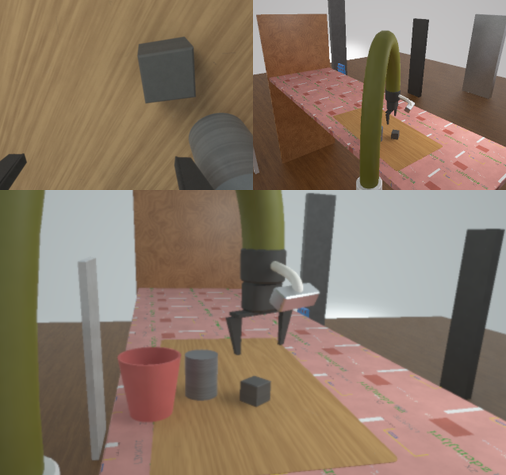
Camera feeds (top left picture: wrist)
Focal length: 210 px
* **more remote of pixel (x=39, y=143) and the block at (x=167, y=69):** pixel (x=39, y=143)
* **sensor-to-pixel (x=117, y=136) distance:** 192 mm
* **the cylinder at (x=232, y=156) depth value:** 129 mm
